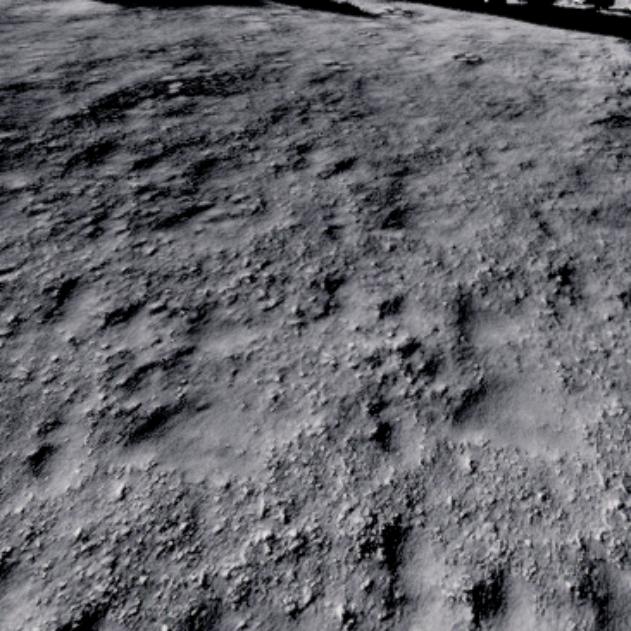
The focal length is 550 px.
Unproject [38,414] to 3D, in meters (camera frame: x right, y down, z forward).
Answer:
(-3.45, 1.21, 6.89)

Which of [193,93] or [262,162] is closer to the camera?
[262,162]

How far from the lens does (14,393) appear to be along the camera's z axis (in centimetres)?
705

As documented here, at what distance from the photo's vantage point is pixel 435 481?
22.4 ft

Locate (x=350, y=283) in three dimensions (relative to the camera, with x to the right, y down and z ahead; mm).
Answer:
(562, -555, 9031)

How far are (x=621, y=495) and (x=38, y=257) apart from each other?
884cm

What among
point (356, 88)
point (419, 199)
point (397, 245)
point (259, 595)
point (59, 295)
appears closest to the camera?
point (259, 595)

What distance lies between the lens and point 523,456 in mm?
7172

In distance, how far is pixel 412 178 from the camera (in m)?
11.4

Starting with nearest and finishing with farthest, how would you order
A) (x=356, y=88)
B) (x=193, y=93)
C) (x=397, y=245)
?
1. (x=397, y=245)
2. (x=193, y=93)
3. (x=356, y=88)

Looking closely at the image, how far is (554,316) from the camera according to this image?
8.96 metres

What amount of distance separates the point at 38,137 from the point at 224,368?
23.6 ft

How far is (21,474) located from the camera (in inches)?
251

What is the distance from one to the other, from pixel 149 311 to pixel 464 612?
18.1 ft

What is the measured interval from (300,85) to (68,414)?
34.2ft

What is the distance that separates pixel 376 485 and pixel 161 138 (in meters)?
8.52

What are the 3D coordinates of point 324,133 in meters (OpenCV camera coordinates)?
(0.20, -4.19, 12.30)

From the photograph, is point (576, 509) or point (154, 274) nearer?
point (576, 509)

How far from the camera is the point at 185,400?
7.24m

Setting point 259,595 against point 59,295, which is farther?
point 59,295

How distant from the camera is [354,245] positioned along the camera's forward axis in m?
9.70

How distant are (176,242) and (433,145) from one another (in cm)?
651

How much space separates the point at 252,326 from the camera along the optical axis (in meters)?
8.21
